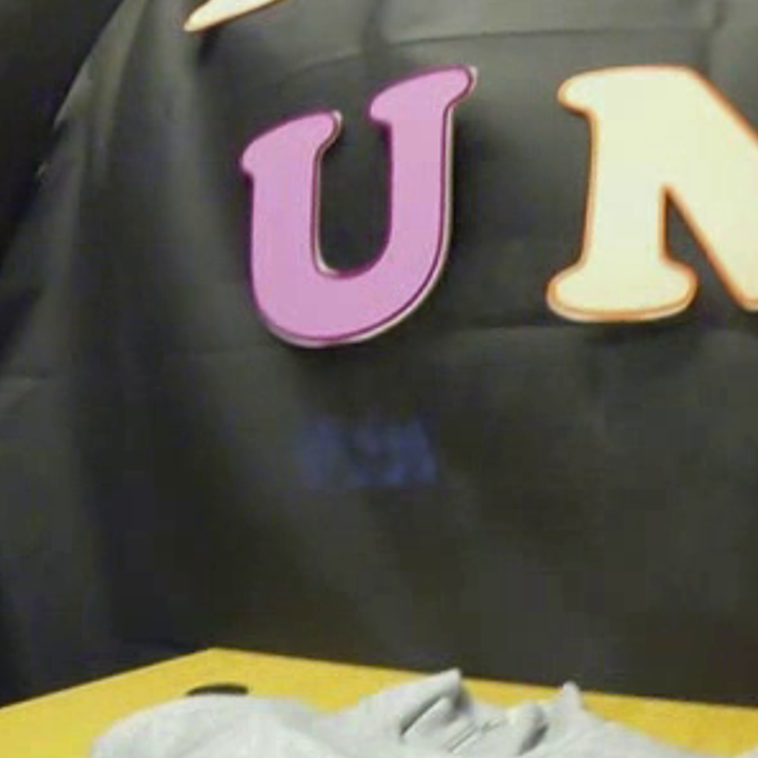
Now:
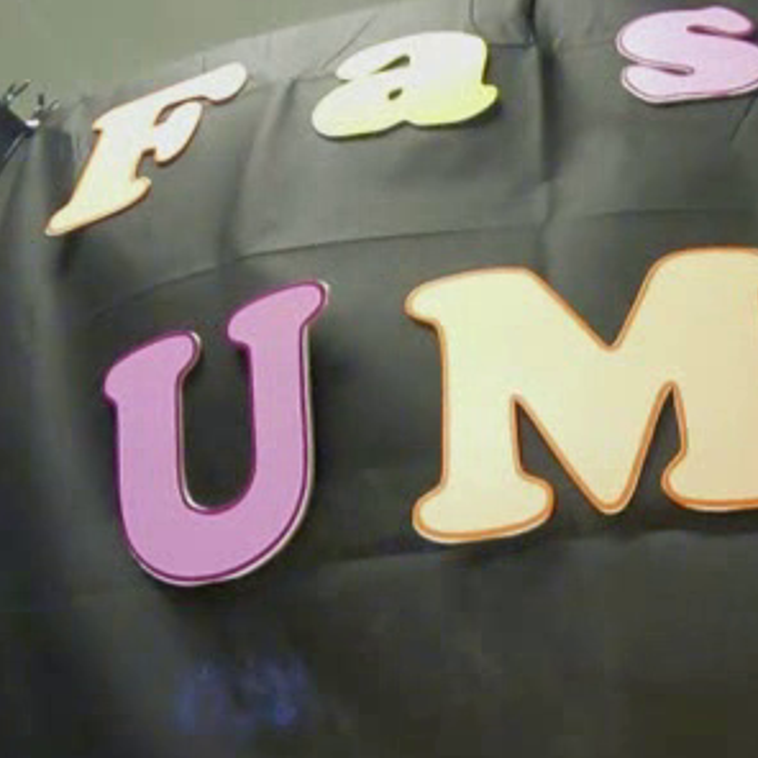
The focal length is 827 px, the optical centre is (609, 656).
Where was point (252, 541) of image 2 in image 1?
[380, 305]
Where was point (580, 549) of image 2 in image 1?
[717, 341]
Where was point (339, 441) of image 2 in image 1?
[478, 216]
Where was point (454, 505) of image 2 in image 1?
[592, 283]
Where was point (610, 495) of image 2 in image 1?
[756, 291]
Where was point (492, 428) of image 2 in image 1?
[639, 213]
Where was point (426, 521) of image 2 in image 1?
[561, 296]
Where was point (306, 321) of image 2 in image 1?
[451, 102]
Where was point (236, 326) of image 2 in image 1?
[379, 105]
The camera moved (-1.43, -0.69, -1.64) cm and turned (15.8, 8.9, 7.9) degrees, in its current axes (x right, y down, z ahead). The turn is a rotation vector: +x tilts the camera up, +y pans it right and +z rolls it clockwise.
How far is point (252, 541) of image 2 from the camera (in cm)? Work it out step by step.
Same point in image 1: (380, 305)
Lens distortion: too large to triangulate
Depth ≈ 72.1 cm
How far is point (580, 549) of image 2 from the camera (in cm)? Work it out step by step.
Same point in image 1: (717, 341)
Lens distortion: too large to triangulate
Depth ≈ 68.4 cm
